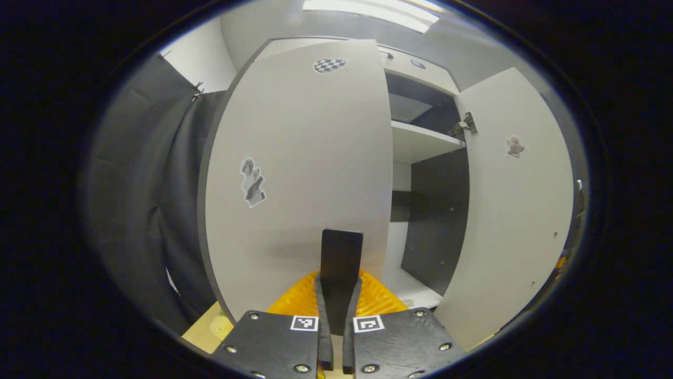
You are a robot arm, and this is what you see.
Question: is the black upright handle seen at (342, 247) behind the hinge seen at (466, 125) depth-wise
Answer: No.

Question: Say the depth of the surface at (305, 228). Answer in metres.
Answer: 0.151 metres, roughly.

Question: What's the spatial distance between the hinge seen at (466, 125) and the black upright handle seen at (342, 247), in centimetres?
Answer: roughly 24.5 centimetres

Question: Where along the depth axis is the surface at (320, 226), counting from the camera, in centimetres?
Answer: 15.1 centimetres.

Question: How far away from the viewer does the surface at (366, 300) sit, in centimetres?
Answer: About 9.5 centimetres.

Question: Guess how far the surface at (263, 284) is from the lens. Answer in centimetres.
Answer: Approximately 15.2 centimetres.

